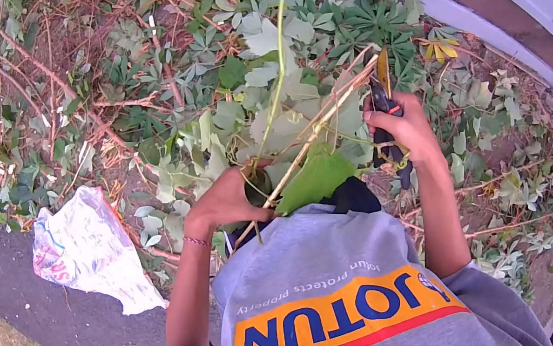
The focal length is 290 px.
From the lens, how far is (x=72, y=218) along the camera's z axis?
4.101 ft

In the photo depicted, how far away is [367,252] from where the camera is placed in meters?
0.272

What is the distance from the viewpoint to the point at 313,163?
0.373m

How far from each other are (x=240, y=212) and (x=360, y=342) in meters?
0.267

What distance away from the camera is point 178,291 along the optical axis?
37.9 centimetres

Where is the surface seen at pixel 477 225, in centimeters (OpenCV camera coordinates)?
(127.8, 33.5, 147.9)

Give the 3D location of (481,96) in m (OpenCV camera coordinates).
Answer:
(1.168, -0.439, 1.292)

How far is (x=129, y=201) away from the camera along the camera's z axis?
4.487 ft

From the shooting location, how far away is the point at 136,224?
1.389m

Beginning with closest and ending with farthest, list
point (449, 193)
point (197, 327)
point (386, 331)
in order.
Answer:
point (386, 331) → point (449, 193) → point (197, 327)

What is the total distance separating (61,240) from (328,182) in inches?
63.30

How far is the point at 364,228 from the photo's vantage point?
12.61 inches

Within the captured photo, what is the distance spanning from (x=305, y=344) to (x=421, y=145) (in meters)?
0.255

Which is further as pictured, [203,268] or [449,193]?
[203,268]

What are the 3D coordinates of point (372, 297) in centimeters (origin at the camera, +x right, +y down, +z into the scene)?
(7.9, 10.4, 21.2)

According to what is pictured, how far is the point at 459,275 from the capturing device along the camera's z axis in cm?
32.6

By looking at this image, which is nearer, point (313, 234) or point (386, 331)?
point (386, 331)

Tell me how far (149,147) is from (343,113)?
1101 mm

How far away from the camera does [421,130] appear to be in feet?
1.030

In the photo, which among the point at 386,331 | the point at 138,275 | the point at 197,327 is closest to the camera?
the point at 386,331

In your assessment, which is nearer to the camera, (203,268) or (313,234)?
(313,234)

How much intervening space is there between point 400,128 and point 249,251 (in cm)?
25.3

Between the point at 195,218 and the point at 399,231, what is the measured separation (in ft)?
0.968
